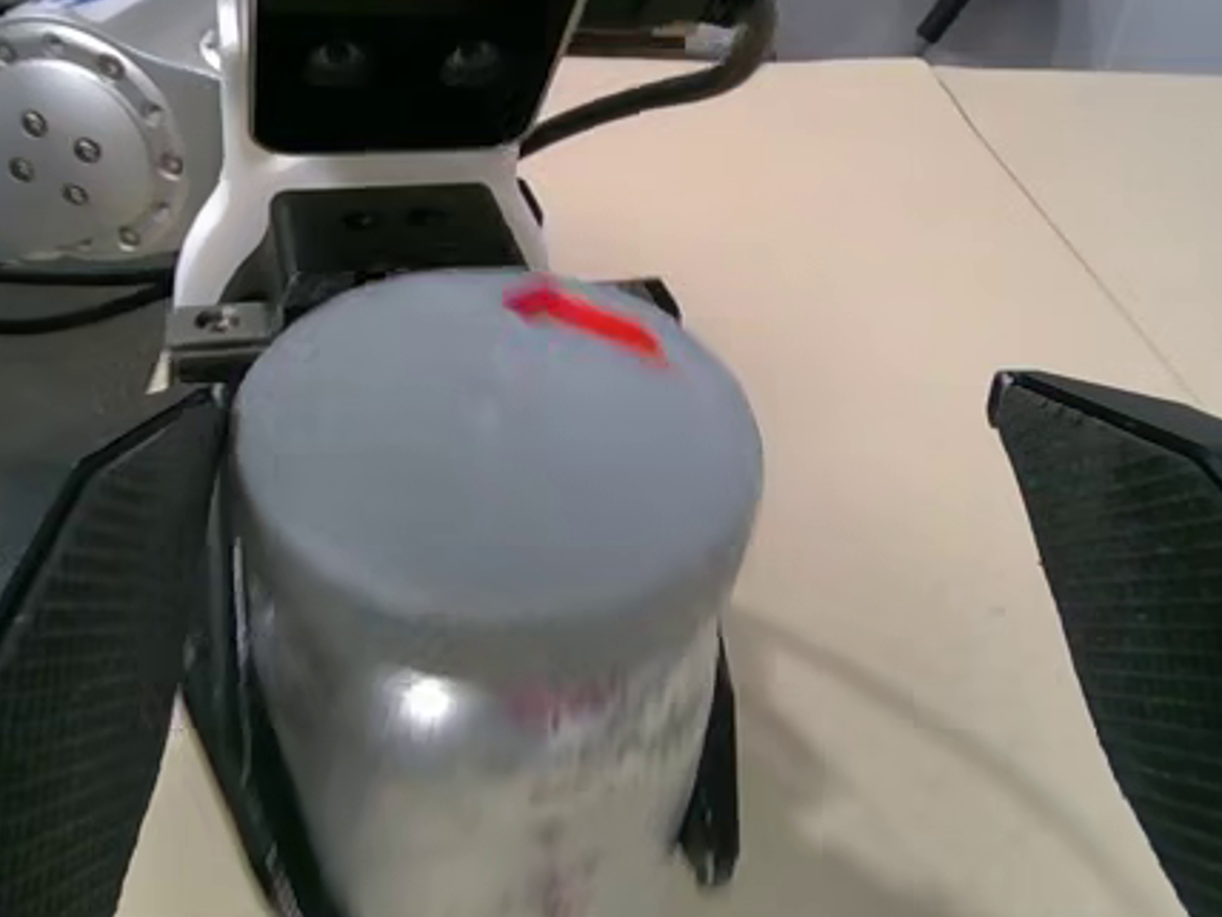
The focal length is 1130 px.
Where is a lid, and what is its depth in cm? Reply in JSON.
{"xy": [501, 467], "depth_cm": 9.0}
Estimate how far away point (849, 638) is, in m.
0.319
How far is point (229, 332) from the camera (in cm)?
15.6
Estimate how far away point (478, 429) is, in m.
0.094
